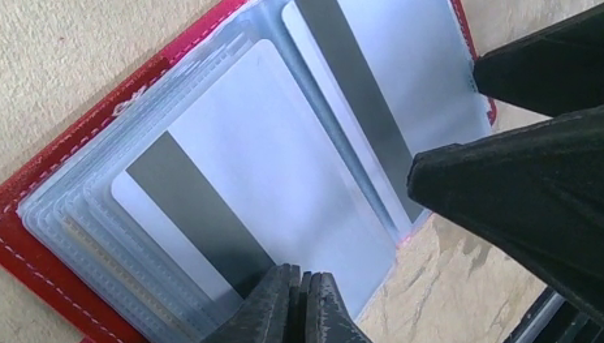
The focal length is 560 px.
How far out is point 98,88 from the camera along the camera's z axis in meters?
0.132

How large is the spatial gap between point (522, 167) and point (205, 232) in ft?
0.256

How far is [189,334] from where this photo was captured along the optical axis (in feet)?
0.467

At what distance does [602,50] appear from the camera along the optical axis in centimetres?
17.0

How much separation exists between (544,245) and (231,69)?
0.294 feet

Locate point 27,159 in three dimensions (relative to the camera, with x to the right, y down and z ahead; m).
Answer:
(-0.060, -0.002, 0.125)

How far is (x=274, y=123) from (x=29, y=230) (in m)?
0.062

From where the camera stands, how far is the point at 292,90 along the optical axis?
0.492ft

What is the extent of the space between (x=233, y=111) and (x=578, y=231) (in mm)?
88

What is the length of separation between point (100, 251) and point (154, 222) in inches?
0.51

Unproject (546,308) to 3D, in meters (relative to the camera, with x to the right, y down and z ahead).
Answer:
(0.130, 0.072, 0.289)

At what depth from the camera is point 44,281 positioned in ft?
0.416

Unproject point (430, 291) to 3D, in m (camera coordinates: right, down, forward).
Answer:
(0.052, 0.048, 0.223)

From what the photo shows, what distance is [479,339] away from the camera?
0.252 m

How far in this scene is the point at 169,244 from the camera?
13.2cm

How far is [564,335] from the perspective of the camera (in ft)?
0.983

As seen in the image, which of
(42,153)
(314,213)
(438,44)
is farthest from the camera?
(438,44)

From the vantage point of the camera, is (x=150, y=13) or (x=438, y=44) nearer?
(x=150, y=13)

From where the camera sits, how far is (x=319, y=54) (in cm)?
15.7

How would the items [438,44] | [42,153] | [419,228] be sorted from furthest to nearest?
[419,228]
[438,44]
[42,153]

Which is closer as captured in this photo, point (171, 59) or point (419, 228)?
point (171, 59)

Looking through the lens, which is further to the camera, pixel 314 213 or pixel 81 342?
pixel 314 213

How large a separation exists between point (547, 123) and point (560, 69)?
2.47 inches
